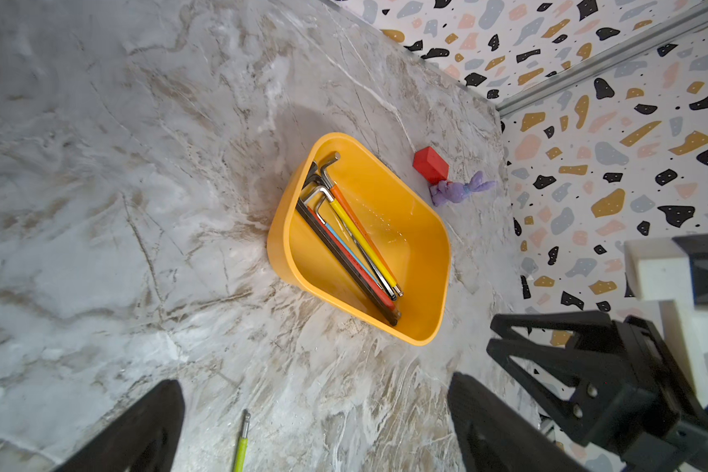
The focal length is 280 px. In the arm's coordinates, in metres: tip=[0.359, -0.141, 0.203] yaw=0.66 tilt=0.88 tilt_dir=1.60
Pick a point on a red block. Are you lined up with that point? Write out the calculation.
Red block: at (430, 163)
Spot straight below the gripper: (192, 333)
Offset right in the picture ~ 0.328 m
Offset up in the picture ~ 0.221 m
Picture right, in the arm's axes = (cos(yaw), sin(yaw)) = (cos(0.66), sin(0.66)) = (0.790, 0.613)
Picture up, in the arm's axes = (-sin(yaw), cos(yaw)) = (-0.613, 0.790)
Move = offset right * picture right + offset up * picture up = 0.328 * (0.790, 0.613) + 0.221 * (-0.613, 0.790) = (0.124, 0.376) m
Goal = tip + move = (0.359, -0.141) + (0.124, 0.376) = (0.483, 0.235) m
Length of the move = sqrt(0.124**2 + 0.376**2) = 0.396 m
Lined up (within 0.02 m)? 0.396 >= 0.02, so no
